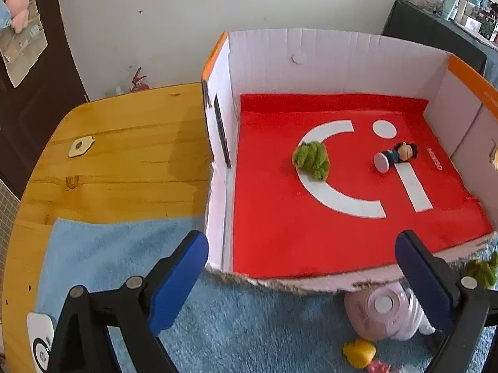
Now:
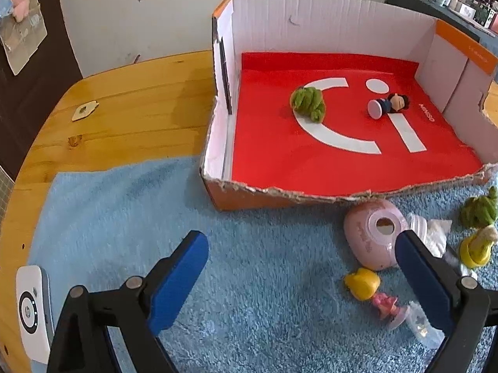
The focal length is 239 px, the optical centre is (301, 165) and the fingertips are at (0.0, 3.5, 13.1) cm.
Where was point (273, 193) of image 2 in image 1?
[275, 287]
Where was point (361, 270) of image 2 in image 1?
[358, 341]
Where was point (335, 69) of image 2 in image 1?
[341, 110]
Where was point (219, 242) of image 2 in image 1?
[223, 312]
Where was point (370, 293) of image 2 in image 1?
[365, 363]
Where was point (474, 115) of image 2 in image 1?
[484, 166]
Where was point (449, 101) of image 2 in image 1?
[459, 146]
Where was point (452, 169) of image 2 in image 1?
[457, 230]
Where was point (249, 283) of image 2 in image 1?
[253, 351]
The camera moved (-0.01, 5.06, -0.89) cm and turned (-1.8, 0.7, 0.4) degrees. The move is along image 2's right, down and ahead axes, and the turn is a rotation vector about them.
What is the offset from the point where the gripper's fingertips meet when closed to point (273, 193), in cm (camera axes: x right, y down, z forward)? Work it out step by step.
In image 1: (275, 287)
Lens distortion: too large to triangulate
Depth by eye: about 13.8 cm
Right of the camera = (x - centre x) * depth / focal length = (273 - 301) * 13.8 / 239 = -1.6 cm
Down from the camera = (y - centre y) * depth / focal length = (193 - 165) * 13.8 / 239 = 1.6 cm
Offset = (right, down, depth) - fingertips = (-1.6, 1.6, 13.8) - (0.0, 3.5, 13.1) = (-1.6, -1.9, 0.7) cm
Between the fingers? maybe
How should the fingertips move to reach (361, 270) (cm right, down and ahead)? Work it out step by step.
In image 1: (358, 341)
Lens distortion: too large to triangulate
Depth by eye: about 14.4 cm
Right of the camera: about 4.0 cm
Down from the camera: about 7.0 cm
Offset = (right, down, depth) - fingertips = (4.0, 7.0, 14.4) - (0.0, 3.5, 13.1) = (4.0, 3.5, 1.3) cm
Between the fingers? no
